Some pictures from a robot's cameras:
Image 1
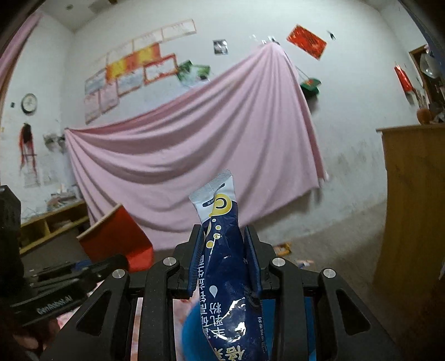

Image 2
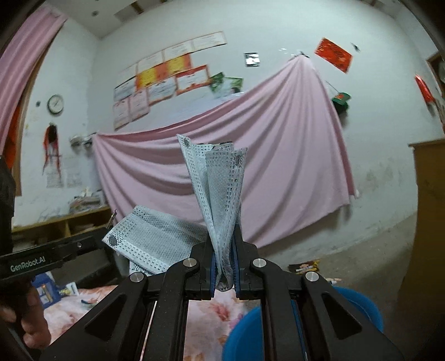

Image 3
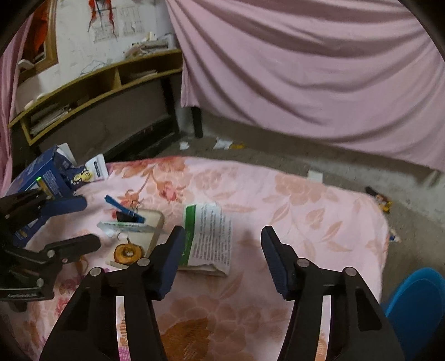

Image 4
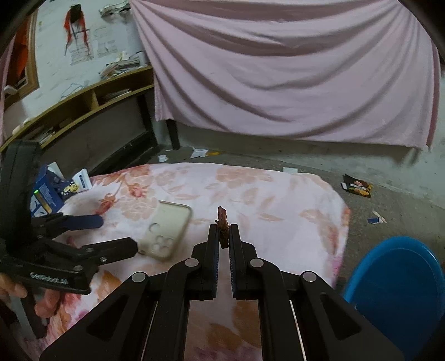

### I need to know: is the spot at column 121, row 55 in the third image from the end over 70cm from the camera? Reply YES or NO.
YES

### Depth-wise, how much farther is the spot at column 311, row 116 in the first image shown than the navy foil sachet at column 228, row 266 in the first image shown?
93.6cm

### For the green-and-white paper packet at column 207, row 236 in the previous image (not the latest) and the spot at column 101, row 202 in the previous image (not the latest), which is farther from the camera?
the spot at column 101, row 202 in the previous image (not the latest)

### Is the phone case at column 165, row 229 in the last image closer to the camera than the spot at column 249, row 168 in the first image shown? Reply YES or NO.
YES

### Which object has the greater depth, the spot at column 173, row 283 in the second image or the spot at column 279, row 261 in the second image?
the spot at column 279, row 261 in the second image

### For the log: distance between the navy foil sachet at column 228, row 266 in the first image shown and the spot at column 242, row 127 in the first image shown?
103.3cm

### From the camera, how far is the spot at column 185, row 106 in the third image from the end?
112.7cm

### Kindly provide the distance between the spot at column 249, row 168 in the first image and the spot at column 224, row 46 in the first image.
95.2cm

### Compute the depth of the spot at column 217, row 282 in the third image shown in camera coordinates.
12.2cm

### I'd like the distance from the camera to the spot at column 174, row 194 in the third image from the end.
112.0cm

